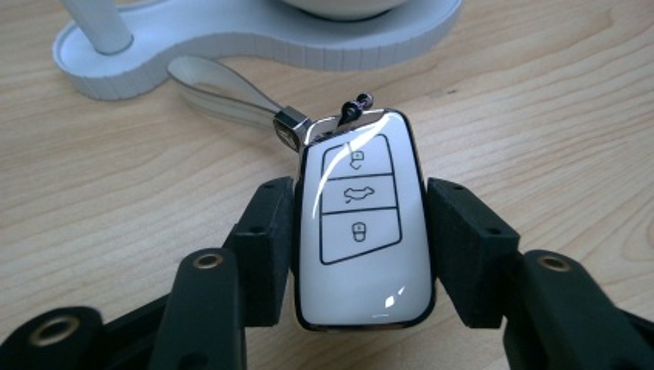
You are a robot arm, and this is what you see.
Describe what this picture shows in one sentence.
A glossy white car key fob with a pale loop strap sits between two black gripper fingers above a light wood-grain table, with a pale grey-white object behind it.
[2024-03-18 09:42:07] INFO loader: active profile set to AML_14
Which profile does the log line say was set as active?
AML_14
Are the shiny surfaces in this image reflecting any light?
Yes, there are bright reflections on the glossy surface in the middle of the image.
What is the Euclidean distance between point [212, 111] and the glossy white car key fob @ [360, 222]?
Around 0.113 m, point to point.
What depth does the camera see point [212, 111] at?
Estimated at 0.171 m.
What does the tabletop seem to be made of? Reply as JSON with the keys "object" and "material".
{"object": "tabletop", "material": "wood or wood-look laminate"}
